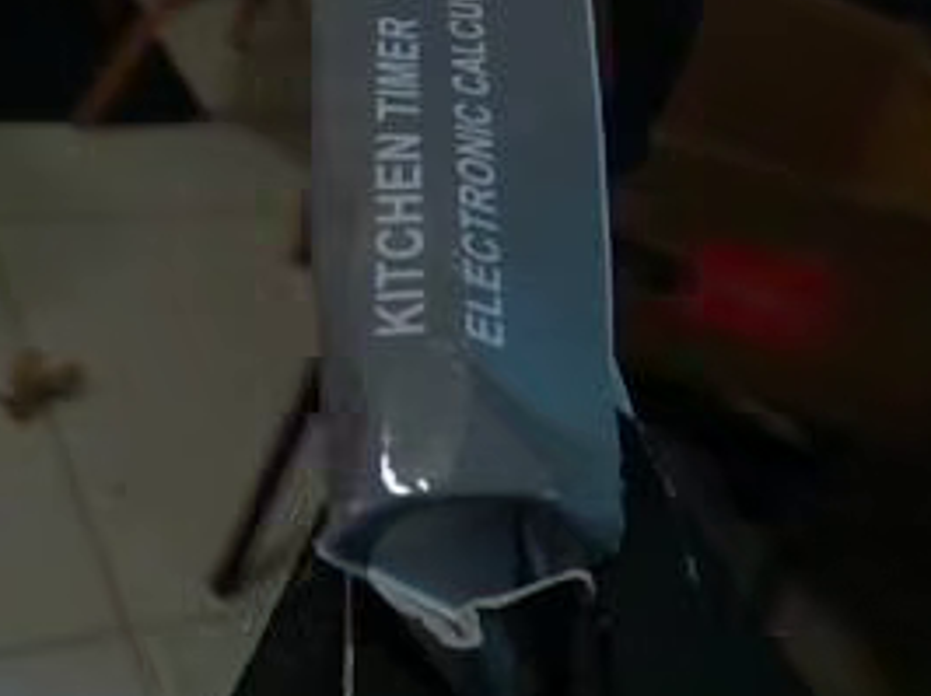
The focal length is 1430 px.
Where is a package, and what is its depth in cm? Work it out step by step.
Location: (453, 194)
Edge pixels: (312, 160), (602, 154)
Size in pixels = √((602 - 312)² + (160 - 154)²) = 290 px
Physical size ≈ 1.8 cm
Distance = focal length · physical size / size in pixels = 1430 · 1.8 / 290 = 8.9 cm
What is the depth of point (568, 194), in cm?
8.7
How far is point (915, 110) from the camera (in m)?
1.066
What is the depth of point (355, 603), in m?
0.076
